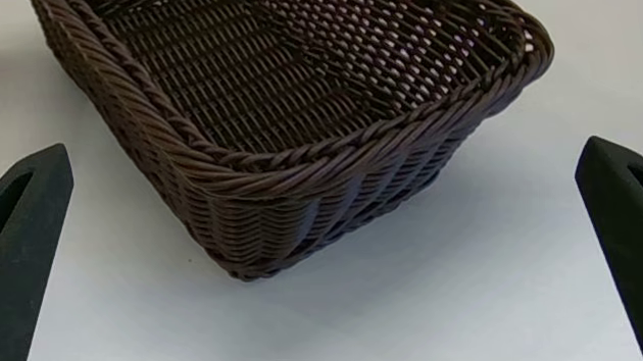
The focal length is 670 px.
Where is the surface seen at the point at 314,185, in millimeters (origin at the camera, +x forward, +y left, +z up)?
(283, 4, -2)

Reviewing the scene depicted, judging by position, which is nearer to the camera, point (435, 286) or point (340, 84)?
point (435, 286)

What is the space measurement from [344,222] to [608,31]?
39.9cm

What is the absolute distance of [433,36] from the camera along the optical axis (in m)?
0.436

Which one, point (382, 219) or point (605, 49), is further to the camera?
point (605, 49)

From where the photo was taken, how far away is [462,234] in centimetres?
41.5

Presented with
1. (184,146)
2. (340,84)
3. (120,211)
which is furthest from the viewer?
(340,84)

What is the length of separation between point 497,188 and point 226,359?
22.3cm

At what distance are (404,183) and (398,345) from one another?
9.1 centimetres

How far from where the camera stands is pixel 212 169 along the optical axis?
273 mm

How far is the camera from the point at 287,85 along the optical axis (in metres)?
0.475

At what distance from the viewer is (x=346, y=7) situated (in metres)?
0.480

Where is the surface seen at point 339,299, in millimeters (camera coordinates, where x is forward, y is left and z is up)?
(361, -9, -64)

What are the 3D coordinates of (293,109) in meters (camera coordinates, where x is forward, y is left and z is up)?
(0.457, 0.021, 0.048)

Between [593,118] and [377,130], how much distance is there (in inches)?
11.16

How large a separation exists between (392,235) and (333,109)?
0.107 m

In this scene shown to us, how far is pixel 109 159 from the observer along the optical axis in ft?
1.318

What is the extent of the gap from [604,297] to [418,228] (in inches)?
4.42

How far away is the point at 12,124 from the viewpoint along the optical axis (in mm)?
409

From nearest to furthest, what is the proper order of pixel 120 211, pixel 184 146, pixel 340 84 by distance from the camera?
pixel 184 146 < pixel 120 211 < pixel 340 84

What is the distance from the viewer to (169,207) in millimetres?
365

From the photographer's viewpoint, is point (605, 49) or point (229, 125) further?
point (605, 49)

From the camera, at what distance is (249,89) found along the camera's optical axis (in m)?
0.465
